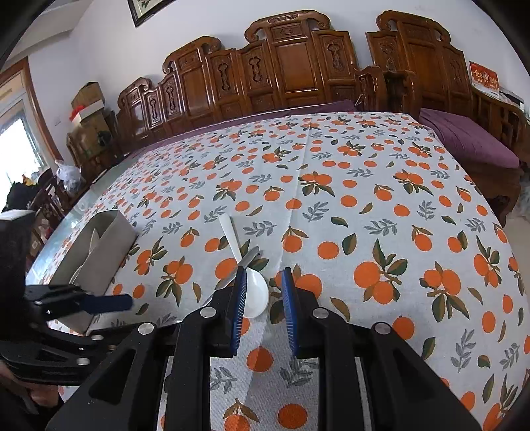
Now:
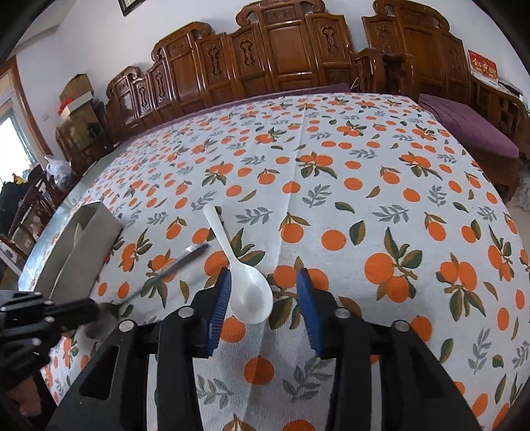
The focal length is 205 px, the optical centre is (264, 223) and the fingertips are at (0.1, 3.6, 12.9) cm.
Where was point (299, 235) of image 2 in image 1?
[298, 246]
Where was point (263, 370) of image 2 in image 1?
[263, 359]
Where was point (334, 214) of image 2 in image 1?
[329, 228]
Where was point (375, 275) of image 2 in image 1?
[363, 280]
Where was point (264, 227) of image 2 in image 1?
[268, 238]
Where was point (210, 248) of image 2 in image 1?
[221, 256]
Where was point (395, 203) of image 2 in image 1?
[385, 218]
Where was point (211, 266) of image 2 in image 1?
[221, 271]
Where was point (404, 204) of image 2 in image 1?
[394, 218]
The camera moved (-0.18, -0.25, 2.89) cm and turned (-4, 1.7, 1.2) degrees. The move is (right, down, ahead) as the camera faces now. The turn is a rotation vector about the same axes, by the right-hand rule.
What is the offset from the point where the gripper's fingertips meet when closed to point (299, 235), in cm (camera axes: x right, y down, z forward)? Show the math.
Same point in image 1: (298, 246)
Lens distortion: small
Corrected for the turn = (298, 246) rotated by (4, -1.7, -1.2) degrees = (292, 231)
Parallax in x = 292 - 299 = -7 px, too small to triangulate
Estimated depth ≈ 17.7 cm
Right of the camera = (x - centre x) × depth / focal length = (299 - 264) × 17.7 / 205 = 3.0 cm
Down from the camera = (y - centre y) × depth / focal length = (235 - 223) × 17.7 / 205 = 1.0 cm
Offset = (right, down, depth) - fingertips = (3.0, 1.0, 17.7) - (0.1, 3.6, 12.9) = (2.9, -2.6, 4.8) cm
Between the fingers? no
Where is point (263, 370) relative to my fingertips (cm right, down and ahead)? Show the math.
Same point in image 1: (263, 359)
Lens distortion: too large to triangulate
Estimated depth ≈ 11.0 cm
Right of the camera ≈ 0.0 cm
Down from the camera ≈ 9.7 cm
Offset = (right, down, depth) - fingertips = (0.0, 9.7, 11.0) - (0.1, 3.6, 12.9) = (-0.1, 6.1, -1.9) cm
Between the fingers? no
